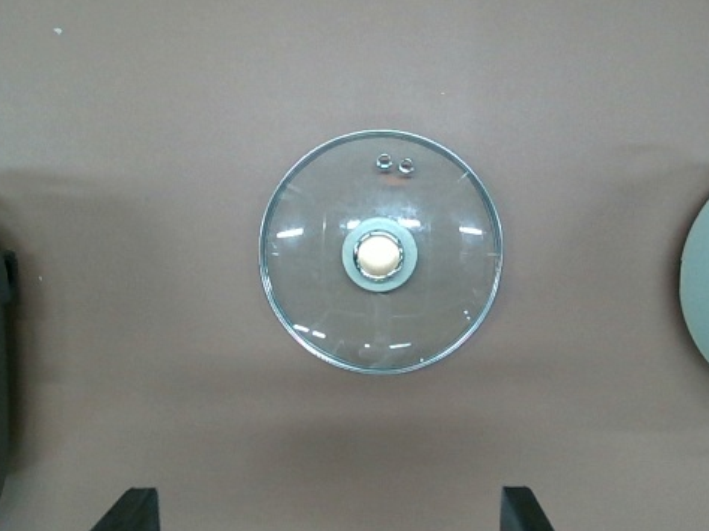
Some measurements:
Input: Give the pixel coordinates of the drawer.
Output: Drawer not found
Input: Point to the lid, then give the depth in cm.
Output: 380,255, 53.0 centimetres
